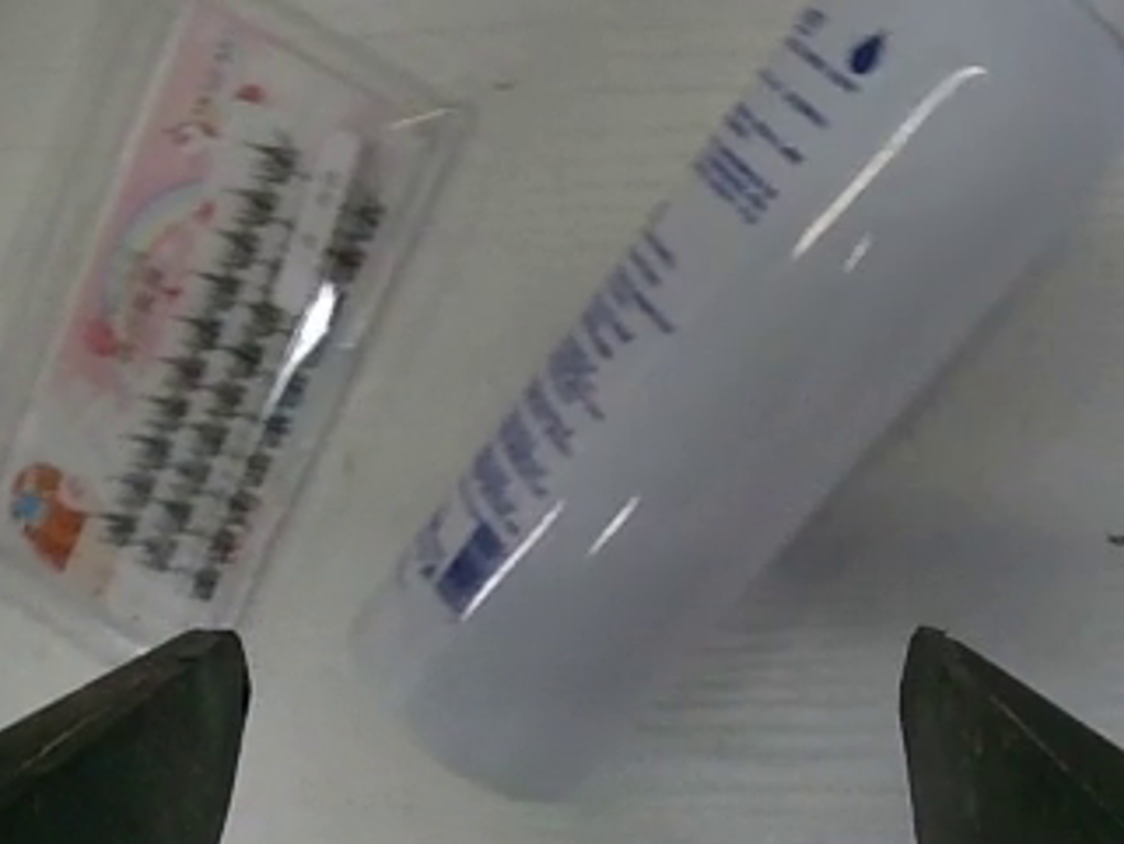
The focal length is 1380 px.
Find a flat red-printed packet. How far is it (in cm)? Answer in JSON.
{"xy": [190, 327], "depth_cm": 24.0}
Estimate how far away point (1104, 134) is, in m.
0.168
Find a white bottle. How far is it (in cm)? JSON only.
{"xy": [803, 271], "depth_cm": 16.9}
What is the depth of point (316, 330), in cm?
23.4
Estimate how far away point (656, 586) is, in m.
0.185
